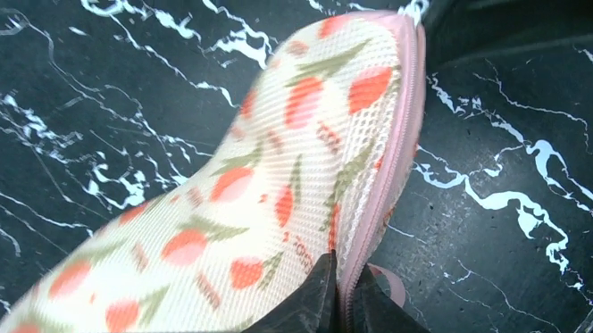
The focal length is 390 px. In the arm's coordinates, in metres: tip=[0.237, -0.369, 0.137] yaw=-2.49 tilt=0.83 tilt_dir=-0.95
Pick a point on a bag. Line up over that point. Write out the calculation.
Bag: pixel (350, 107)
Spot straight below the gripper: (342, 237)
Gap right in the picture ≈ 0.002 m
Gap up in the picture ≈ 0.059 m
Picture right, in the arm's axes = (cos(yaw), sin(yaw)) = (cos(-2.49), sin(-2.49)) = (-0.795, -0.606)
Picture up, in the arm's axes = (-sin(yaw), cos(yaw)) = (0.606, -0.795)
Move = gap right × picture right + gap up × picture up = 0.002 × (-0.795, -0.606) + 0.059 × (0.606, -0.795) = (0.034, -0.048) m
Goal = tip + move = (0.237, -0.369) + (0.034, -0.048) = (0.271, -0.417) m
Length of the move = √(0.034² + (-0.048)²) = 0.059 m
Lined up to begin with (within 0.02 m)? 0.059 ≥ 0.02, so no
